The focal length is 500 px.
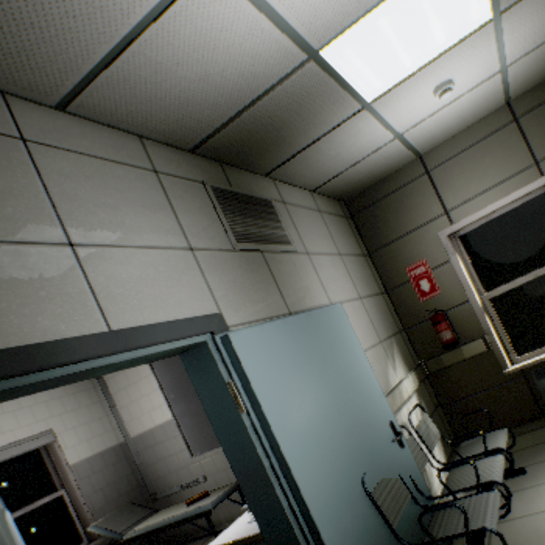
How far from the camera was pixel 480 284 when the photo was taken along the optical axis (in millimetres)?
5509

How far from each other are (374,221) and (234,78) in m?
3.36

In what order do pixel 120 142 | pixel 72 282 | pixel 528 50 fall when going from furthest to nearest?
pixel 528 50 → pixel 120 142 → pixel 72 282

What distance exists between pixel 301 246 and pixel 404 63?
1.56 meters

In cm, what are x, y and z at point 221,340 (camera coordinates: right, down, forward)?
(-26, 37, 263)

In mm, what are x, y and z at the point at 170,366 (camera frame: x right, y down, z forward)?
(-603, 583, 3014)

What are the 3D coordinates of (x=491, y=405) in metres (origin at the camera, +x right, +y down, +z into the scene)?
(2.49, 1.51, 5.29)

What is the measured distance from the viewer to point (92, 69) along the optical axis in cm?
244

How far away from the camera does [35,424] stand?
704 centimetres

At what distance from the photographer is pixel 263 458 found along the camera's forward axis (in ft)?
8.16

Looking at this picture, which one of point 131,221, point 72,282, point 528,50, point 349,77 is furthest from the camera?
point 528,50

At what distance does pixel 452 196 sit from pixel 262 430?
3965 millimetres

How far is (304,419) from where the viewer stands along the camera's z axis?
2.75 meters

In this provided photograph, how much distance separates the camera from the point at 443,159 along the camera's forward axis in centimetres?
556

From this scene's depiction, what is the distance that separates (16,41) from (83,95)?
43 centimetres

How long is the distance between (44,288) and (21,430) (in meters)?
5.87

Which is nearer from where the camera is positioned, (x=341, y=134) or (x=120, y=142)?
(x=120, y=142)

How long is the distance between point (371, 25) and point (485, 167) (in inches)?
115

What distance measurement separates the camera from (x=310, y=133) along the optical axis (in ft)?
12.9

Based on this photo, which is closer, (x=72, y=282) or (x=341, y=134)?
(x=72, y=282)

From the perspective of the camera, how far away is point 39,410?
7209 mm

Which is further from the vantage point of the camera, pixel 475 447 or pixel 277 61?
pixel 475 447

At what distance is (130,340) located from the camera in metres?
2.15
